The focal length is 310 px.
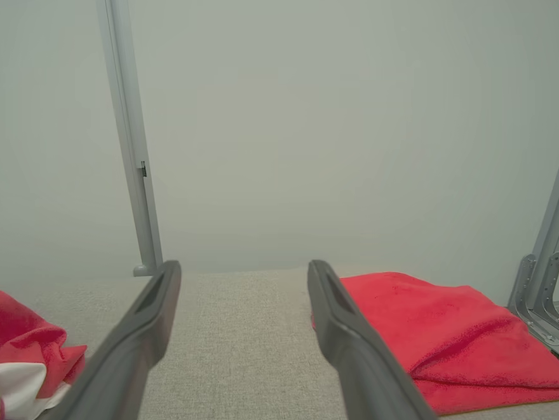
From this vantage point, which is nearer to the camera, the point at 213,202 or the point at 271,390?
the point at 271,390

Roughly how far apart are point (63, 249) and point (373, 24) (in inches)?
34.15

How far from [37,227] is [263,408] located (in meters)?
0.75

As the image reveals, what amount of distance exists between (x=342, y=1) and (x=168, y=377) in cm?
73.2

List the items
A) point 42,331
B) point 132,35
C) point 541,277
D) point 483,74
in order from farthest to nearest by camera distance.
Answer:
1. point 541,277
2. point 483,74
3. point 132,35
4. point 42,331

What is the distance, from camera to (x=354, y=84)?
28.31 inches

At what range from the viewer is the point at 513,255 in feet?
2.96

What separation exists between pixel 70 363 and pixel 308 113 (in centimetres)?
64.0

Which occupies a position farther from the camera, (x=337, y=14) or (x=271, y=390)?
(x=337, y=14)

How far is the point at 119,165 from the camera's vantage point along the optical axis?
69.3 cm

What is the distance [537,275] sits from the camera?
3.012 feet

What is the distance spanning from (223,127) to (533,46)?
69.1cm

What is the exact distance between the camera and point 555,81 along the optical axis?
0.79m

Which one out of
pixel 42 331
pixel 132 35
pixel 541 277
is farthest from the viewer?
pixel 541 277

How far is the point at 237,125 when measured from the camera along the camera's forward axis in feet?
2.30

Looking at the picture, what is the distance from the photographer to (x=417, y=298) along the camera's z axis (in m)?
0.35

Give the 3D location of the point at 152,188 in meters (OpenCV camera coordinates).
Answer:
(-0.297, -0.051, 0.708)

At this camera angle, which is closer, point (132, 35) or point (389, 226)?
point (132, 35)

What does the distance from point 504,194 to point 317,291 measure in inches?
36.54

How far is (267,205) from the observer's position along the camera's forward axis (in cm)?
76.1

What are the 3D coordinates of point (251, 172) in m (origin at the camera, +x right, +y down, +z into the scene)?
(-0.067, -0.085, 0.734)

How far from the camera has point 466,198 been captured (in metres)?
0.83

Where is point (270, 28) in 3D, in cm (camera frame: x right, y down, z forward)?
(-2.2, -36.2, 66.4)
